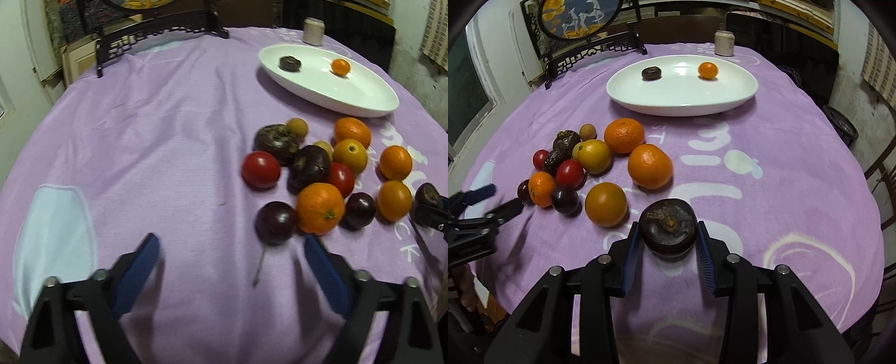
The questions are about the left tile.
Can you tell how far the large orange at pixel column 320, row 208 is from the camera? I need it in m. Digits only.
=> 0.119
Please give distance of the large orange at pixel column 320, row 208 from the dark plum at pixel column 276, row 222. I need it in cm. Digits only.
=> 3.1
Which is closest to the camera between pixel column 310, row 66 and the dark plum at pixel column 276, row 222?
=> dark plum at pixel column 276, row 222
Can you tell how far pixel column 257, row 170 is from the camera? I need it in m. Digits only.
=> 0.150
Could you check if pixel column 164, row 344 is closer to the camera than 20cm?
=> yes
